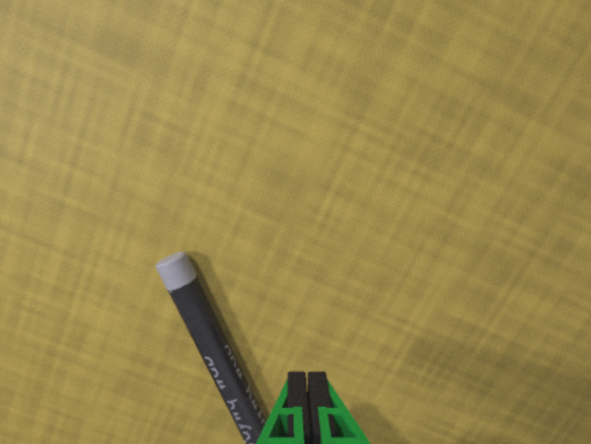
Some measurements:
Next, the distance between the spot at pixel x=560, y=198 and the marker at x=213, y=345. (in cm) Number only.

18.2

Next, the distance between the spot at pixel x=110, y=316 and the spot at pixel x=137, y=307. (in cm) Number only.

1.5

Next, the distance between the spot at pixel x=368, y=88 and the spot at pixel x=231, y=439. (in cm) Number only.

20.1

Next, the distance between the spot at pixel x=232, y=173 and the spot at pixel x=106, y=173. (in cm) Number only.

6.0

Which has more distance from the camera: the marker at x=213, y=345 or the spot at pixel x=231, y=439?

spot at pixel x=231, y=439

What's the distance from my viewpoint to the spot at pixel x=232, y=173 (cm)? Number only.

17.7

